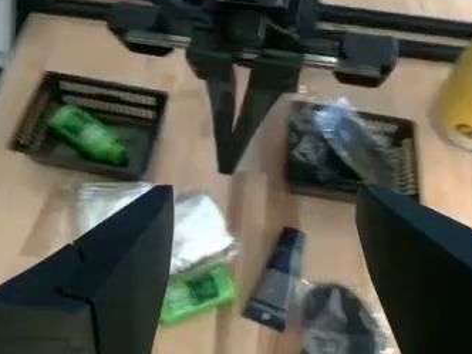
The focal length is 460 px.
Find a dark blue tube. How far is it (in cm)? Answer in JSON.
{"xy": [273, 279], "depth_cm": 47.7}
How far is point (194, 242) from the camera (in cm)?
49.1
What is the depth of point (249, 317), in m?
0.469
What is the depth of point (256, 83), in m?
0.288
